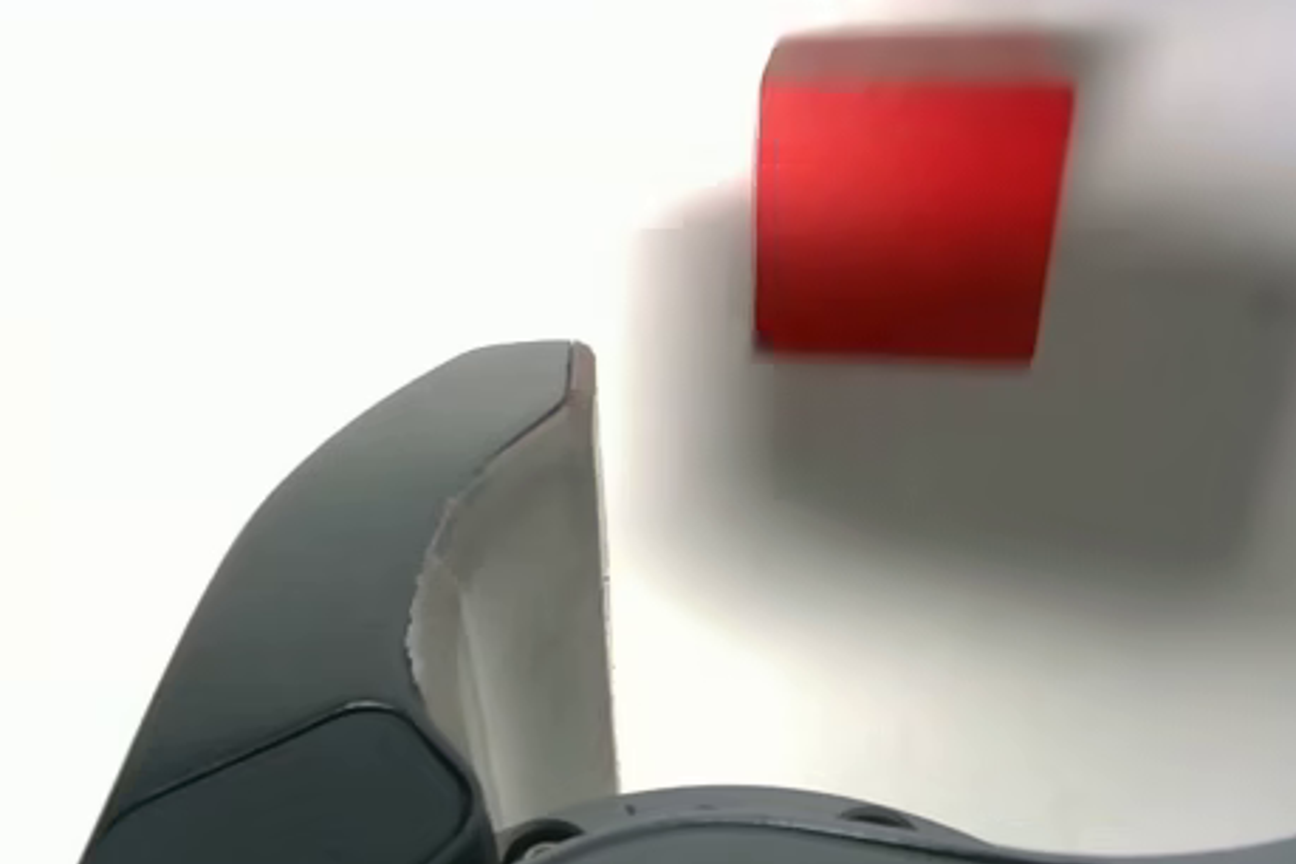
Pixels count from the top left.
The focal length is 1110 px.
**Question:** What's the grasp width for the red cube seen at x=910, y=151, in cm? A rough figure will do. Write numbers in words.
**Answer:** four centimetres

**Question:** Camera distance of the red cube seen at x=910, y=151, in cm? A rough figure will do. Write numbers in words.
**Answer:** fifteen centimetres

